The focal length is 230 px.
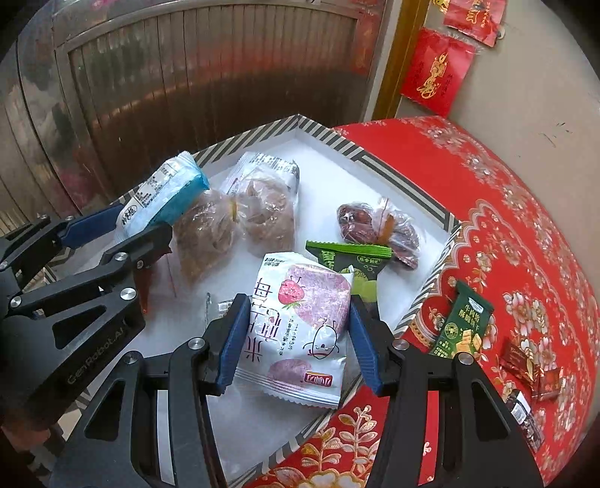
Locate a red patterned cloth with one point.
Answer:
[525,225]

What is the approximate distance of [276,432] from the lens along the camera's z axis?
0.109 metres

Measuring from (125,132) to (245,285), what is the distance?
373 mm

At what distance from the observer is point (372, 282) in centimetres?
13.9

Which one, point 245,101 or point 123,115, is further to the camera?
point 245,101

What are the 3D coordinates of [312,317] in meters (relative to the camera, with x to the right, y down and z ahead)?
(0.007, 0.034, 0.107)

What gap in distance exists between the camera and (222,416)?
0.362ft

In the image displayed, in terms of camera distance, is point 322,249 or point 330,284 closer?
point 330,284

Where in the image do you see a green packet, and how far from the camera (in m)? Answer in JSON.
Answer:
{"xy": [465, 323], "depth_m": 0.148}

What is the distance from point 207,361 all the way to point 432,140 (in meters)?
0.463

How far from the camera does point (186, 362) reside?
64 millimetres

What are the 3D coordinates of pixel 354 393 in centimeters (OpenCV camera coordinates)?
(2.9, 7.5, 9.7)

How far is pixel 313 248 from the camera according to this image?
15.4 cm

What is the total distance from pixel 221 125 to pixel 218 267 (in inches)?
14.73

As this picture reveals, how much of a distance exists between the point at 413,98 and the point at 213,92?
553 mm

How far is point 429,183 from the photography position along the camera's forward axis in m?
0.263

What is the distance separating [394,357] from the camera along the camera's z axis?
7.0 centimetres

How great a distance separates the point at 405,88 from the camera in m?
0.523

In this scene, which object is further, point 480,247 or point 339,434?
point 480,247
